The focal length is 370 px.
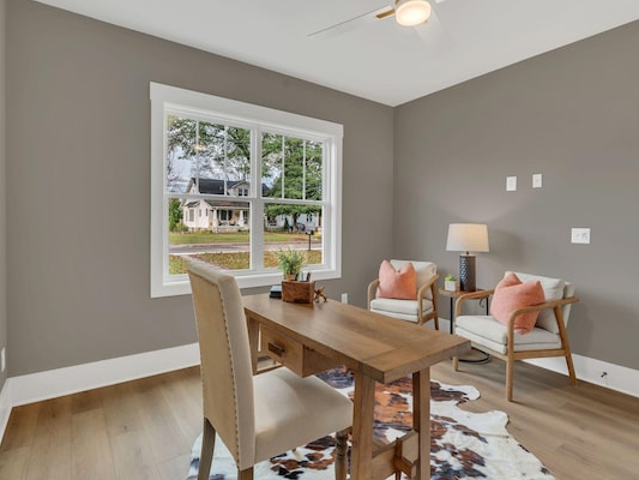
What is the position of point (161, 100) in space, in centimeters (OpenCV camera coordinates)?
(-129, -114, 298)

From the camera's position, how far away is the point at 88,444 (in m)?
2.07

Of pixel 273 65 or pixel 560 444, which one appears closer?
pixel 560 444

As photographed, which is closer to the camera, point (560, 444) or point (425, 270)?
point (560, 444)

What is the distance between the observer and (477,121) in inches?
150

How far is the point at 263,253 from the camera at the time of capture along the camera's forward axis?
12.3 feet

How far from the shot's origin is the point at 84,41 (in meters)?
2.68

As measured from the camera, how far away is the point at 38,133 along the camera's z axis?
2533 millimetres

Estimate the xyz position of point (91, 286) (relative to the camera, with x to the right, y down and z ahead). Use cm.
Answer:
(-172, 35, 275)

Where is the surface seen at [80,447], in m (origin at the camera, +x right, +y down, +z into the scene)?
(-1.34, 1.16, 2.04)

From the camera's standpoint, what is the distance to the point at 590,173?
3.03 metres

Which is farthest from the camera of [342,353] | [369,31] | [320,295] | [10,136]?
[369,31]

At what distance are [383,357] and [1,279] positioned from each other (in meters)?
2.48

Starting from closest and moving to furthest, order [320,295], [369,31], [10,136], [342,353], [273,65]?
1. [342,353]
2. [320,295]
3. [10,136]
4. [369,31]
5. [273,65]

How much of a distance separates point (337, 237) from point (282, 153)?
1.12 meters

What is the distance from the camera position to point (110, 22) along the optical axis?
2764mm

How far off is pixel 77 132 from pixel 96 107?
0.79 feet

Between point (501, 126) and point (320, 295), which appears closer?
point (320, 295)

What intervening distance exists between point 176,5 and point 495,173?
10.3 feet

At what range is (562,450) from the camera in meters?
2.07

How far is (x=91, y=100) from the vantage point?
2.71m

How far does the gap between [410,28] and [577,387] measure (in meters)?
3.08

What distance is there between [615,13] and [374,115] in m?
2.37
